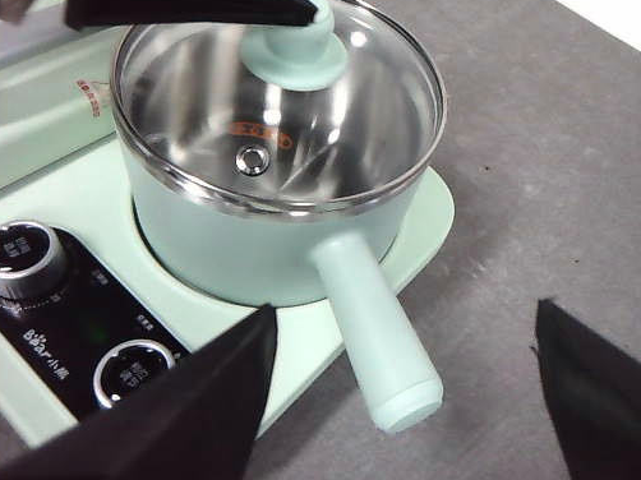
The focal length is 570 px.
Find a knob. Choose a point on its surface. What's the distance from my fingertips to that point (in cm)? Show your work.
Where the fingertips would meet: pixel (410, 321), depth: about 12.3 cm
Knob: pixel (26, 252), depth: about 26.9 cm
Ahead = object depth - fingertip depth = 26.9 - 12.3 = 14.6 cm
Right of the fingertips: about -17.7 cm
Down from the fingertips: about 0.2 cm
Straight-line distance = sqrt(ahead^2 + right^2 + down^2) = sqrt(14.6^2 + (-17.7)^2 + 0.2^2) = 22.9 cm
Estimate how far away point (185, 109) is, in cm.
28.0
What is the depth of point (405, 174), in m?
0.265
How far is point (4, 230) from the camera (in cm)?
27.2
